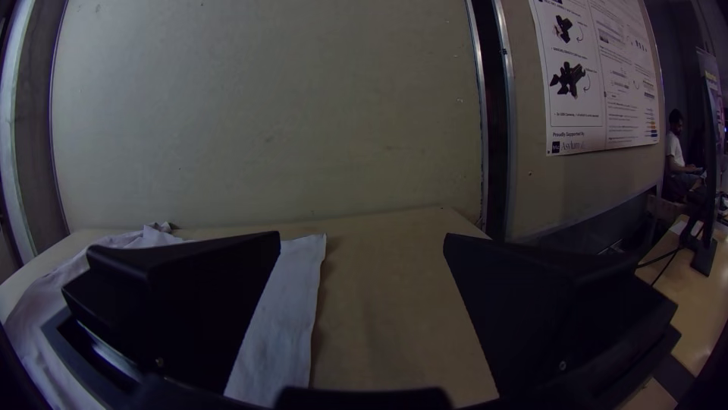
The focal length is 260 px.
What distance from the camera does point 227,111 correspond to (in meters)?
0.516

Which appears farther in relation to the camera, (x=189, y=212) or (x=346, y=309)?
(x=189, y=212)

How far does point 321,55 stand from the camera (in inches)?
20.34

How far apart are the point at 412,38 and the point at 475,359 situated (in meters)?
0.589

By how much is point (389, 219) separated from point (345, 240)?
11.6 centimetres

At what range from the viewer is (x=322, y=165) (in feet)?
1.827

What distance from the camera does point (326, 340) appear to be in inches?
8.77

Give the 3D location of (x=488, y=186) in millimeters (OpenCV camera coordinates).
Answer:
(314, 33, 598)

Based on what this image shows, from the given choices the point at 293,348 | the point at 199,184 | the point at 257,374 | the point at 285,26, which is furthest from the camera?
the point at 199,184

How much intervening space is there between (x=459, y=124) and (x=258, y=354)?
57.7 cm

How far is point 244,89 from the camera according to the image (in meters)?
0.512

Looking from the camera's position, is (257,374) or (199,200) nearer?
(257,374)

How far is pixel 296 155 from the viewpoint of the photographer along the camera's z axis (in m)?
0.548

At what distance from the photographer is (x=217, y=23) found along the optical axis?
0.474 metres

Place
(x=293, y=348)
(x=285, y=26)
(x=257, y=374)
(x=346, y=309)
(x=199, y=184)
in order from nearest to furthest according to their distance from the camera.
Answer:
(x=257, y=374)
(x=293, y=348)
(x=346, y=309)
(x=285, y=26)
(x=199, y=184)

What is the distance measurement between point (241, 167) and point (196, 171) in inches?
4.87

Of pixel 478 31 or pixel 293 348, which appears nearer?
pixel 293 348

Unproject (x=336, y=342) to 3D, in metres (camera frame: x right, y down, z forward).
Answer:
(-0.026, 0.169, 0.221)

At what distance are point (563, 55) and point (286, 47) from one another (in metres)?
0.760

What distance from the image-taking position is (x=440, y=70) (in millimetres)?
545

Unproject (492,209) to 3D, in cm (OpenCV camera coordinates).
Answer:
(33.5, 9.5, 61.0)

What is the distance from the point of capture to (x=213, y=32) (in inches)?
18.80

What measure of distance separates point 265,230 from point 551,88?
81.3 cm
